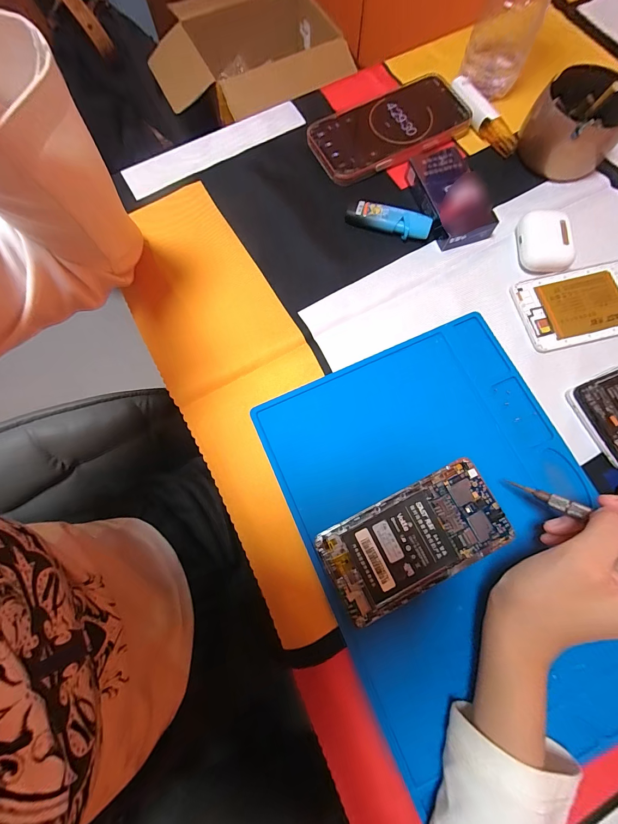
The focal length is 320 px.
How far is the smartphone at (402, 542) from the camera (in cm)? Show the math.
Edges: (334, 585), (492, 493)
Actual size parallel to the image plane ≈ 14.1 cm
Size in pixels = √((492 - 334)² + (585 - 493)²) = 183 px
Distance from the camera = focal length × actual size / size in pixels = 320 × 14.1 / 183 = 24.7 cm
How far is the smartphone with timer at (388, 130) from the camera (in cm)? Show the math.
Edges: (316, 159), (460, 100)
Actual size parallel to the image plane ≈ 16.6 cm
Size in pixels = √((460 - 316)² + (159 - 100)²) = 156 px
Distance from the camera = focal length × actual size / size in pixels = 320 × 16.6 / 156 = 34.1 cm
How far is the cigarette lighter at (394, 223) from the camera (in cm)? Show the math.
Edges: (347, 211), (430, 233)
Actual size parallel to the image plane ≈ 8.5 cm
Size in pixels = √((430 - 347)² + (233 - 211)²) = 86 px
Distance from the camera = focal length × actual size / size in pixels = 320 × 8.5 / 86 = 31.6 cm
